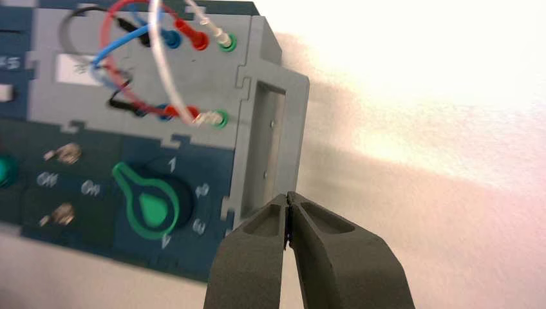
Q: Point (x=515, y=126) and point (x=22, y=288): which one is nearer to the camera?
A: Point (x=515, y=126)
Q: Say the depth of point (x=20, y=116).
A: 9.9 inches
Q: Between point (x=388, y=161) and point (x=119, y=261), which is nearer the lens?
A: Point (x=119, y=261)
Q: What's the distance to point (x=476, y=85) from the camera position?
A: 9.7 inches
